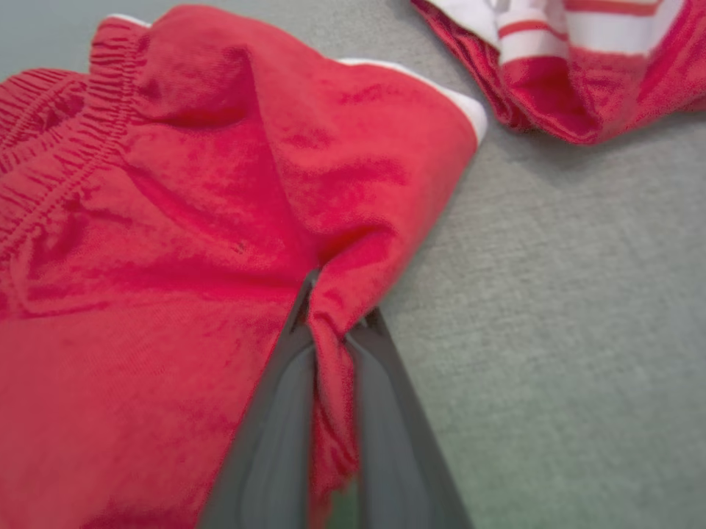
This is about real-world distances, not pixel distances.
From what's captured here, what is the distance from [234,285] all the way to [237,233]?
0.014 m

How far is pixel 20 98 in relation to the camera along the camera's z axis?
0.380 feet

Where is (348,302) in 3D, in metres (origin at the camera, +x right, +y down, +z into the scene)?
(-0.001, 0.008, 0.077)

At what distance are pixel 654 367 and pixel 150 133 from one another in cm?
14.8

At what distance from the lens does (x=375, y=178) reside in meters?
0.085

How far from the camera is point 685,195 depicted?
0.359ft

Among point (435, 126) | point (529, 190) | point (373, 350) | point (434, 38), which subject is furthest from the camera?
point (434, 38)

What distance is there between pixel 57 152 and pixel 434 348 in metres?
0.126

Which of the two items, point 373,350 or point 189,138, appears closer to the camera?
point 373,350

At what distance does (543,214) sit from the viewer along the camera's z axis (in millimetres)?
111

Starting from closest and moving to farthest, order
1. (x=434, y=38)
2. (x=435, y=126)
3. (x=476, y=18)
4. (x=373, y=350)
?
1. (x=373, y=350)
2. (x=435, y=126)
3. (x=476, y=18)
4. (x=434, y=38)

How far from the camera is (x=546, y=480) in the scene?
77 millimetres

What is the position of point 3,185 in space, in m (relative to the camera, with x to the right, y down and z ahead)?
(-0.108, -0.024, 0.104)

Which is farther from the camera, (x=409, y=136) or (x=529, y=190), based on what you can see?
(x=529, y=190)

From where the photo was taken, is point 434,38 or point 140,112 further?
point 434,38

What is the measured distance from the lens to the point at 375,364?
0.069 metres

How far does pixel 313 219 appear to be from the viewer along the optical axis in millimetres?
86

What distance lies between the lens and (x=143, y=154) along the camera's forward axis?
10.2cm

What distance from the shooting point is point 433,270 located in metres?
0.105

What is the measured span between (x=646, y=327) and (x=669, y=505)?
3.9 cm

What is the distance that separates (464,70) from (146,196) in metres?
0.132

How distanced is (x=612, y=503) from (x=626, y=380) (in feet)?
0.088

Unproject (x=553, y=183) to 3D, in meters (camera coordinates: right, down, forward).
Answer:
(0.064, -0.026, 0.116)
